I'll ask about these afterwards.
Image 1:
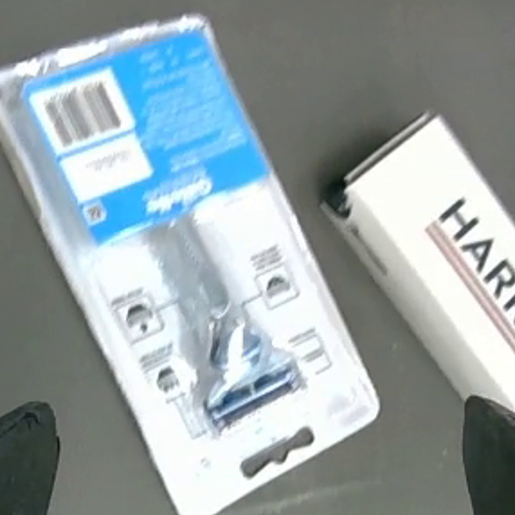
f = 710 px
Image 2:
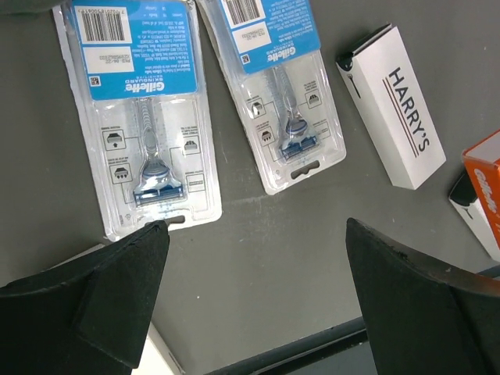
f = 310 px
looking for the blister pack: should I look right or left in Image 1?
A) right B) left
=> B)
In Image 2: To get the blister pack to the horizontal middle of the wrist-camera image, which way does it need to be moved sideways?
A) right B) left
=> A)
